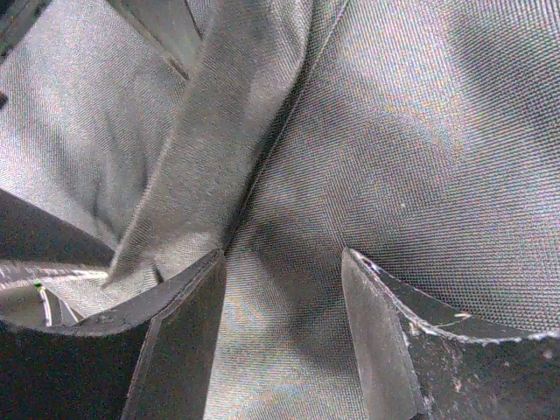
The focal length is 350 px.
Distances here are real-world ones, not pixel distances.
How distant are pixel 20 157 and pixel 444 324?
0.835 feet

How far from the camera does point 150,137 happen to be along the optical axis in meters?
0.182

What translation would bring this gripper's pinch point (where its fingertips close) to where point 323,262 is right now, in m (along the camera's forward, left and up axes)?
(0.005, -0.018, -0.003)

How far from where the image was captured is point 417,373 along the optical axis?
0.211 feet

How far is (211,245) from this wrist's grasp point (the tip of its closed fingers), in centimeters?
4.0

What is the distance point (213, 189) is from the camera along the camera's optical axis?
15.2 centimetres

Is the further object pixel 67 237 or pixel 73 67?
pixel 73 67

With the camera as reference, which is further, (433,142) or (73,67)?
(73,67)

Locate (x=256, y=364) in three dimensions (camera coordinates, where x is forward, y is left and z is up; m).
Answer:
(0.172, 0.015, -0.075)

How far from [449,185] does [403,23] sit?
0.065m

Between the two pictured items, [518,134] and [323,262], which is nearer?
[518,134]

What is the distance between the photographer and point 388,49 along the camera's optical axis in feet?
0.446

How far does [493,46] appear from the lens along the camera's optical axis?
0.117 meters

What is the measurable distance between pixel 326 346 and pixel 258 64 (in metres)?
0.125

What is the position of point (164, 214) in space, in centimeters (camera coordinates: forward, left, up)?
(14.9, 5.3, 0.0)

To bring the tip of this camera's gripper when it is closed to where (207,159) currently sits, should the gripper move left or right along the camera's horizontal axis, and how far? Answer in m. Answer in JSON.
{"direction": "left", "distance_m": 0.032}

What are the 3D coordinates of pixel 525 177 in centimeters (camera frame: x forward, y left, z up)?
(11.9, -8.4, 1.3)

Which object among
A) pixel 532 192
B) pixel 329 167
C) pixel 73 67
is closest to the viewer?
pixel 532 192

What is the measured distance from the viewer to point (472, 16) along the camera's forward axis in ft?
0.390

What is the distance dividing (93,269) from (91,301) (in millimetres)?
55

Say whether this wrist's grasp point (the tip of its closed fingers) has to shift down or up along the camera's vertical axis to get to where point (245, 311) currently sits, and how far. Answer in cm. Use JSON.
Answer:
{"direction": "down", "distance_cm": 3.0}

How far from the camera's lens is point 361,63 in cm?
14.0

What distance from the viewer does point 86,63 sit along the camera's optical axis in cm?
20.2

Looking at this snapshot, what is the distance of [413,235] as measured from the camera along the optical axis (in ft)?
0.447

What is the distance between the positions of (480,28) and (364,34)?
0.138 feet

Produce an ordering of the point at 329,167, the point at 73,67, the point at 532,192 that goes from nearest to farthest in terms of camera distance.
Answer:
1. the point at 532,192
2. the point at 329,167
3. the point at 73,67

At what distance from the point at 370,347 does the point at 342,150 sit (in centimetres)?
8.1
